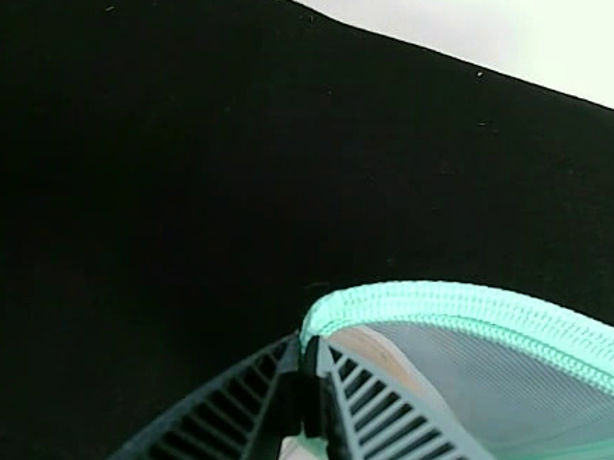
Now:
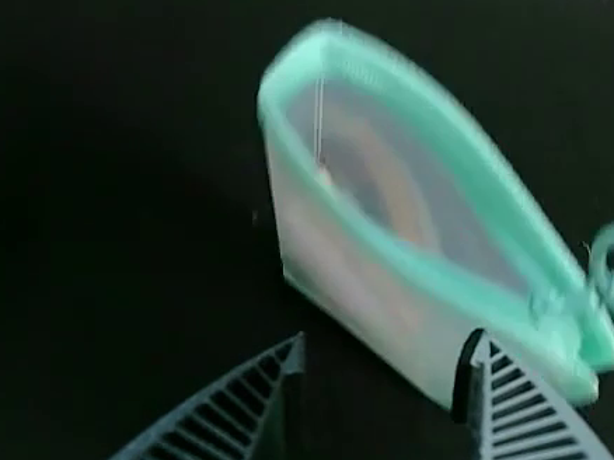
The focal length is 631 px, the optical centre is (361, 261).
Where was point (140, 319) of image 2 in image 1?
[183, 317]
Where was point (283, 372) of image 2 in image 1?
on the gripper
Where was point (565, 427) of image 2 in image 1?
on the gripper
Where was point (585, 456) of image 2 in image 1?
on the gripper
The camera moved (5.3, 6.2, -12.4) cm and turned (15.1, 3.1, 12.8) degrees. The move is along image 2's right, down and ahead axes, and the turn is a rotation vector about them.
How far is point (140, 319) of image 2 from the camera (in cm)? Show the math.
In image 1: (183, 317)
Lens distortion: small
Corrected for the turn = (183, 317) rotated by (-15.1, -3.1, -12.8) degrees = (170, 541)
Parallax in y = 541 - 319 = 222 px
Pixels from centre = 541 - 261 = 280 px
Depth = (focal length * move down - pixels from centre * move ahead) / parallax = (631 * 6.2 - 280 * (-12.4)) / 222 = (3912.2 - (-3472)) / 222 = 7384.2 / 222 = 33.3 cm
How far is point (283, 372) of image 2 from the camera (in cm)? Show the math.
In image 1: it moves with the camera, so can't triangulate
Depth by eye ~ 12.4 cm
